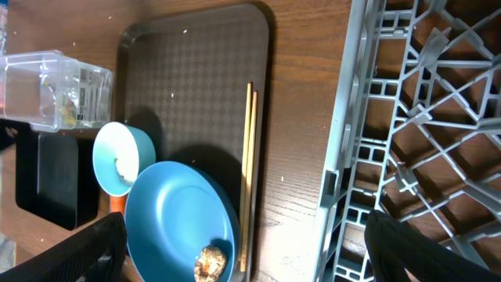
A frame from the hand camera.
Pushing the black tray located at (193,55) to the grey rack located at (352,122) moves it, in depth from the camera, closer
To place the grey rack located at (352,122) at the bowl located at (182,220), the robot would have to move it horizontally to the left in the image.
The black tray located at (193,55) is the target; the vertical direction the light-blue cup located at (122,143) needs to travel in the image is up.
the grey rack located at (352,122) is the destination; in depth from the camera, the light-blue cup located at (122,143) goes closer
To reach the grey rack located at (352,122), the light-blue cup located at (122,143) would have to move horizontally in the image, toward the right.
